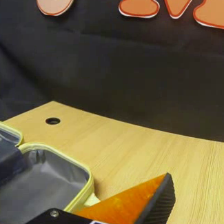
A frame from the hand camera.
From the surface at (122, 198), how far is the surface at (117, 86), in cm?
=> Approx. 58.3 cm.
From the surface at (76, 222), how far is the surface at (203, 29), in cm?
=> Approx. 52.9 cm.
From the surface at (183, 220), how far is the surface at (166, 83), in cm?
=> Approx. 40.2 cm.
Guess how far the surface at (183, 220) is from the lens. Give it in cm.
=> Approx. 37.4 cm.
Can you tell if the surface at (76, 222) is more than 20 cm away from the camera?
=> No.
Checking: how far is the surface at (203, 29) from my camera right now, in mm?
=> Approx. 473 mm.
